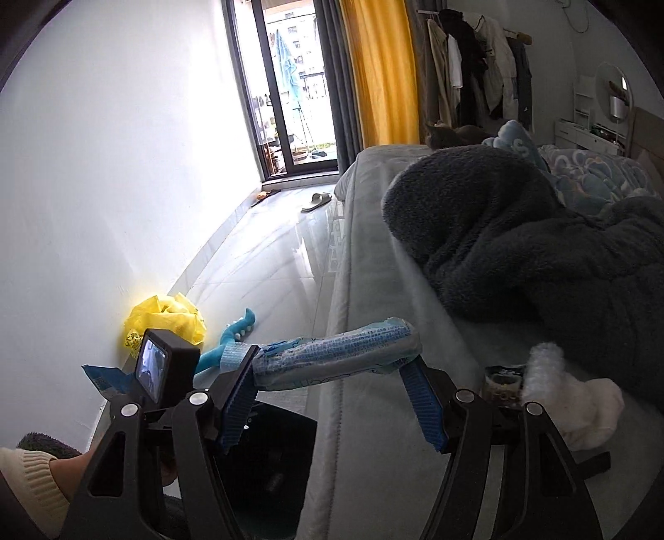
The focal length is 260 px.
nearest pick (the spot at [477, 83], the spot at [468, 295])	The spot at [468, 295]
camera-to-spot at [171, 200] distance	40.7 inches
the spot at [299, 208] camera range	66.1 inches
